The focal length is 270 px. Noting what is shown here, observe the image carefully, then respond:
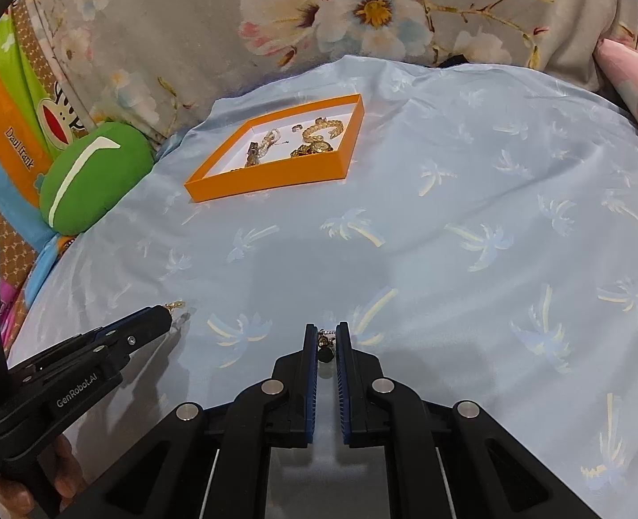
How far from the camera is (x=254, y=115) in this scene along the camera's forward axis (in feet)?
1.533

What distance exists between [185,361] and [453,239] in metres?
0.200

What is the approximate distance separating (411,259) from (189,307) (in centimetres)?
16.8

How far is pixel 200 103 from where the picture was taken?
1.721 feet

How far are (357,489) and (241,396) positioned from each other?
2.85 inches

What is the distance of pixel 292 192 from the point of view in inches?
10.61

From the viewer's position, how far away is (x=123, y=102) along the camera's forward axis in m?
0.482

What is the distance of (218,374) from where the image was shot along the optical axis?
15.0cm

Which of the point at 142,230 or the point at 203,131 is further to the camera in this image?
the point at 203,131

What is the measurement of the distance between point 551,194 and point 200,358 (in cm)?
29.7

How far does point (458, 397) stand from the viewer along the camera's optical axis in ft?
0.341

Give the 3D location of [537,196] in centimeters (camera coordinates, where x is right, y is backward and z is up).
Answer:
(17.6, -16.7, 5.3)

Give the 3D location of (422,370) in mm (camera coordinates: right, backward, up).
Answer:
(50, -119, -54)

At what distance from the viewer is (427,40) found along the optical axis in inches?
14.95

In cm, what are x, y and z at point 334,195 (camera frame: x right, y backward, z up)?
(1.4, -24.6, 5.8)

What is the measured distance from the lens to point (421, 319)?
139mm

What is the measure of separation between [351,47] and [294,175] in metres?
0.367

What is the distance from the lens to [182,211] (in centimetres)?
33.0

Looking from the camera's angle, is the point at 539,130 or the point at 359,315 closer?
the point at 359,315

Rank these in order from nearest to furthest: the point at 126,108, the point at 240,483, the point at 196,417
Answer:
the point at 240,483 → the point at 196,417 → the point at 126,108

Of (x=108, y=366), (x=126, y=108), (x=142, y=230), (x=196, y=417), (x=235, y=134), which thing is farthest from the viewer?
(x=126, y=108)

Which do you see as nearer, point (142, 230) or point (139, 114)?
point (142, 230)

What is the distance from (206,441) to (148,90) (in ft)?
2.376
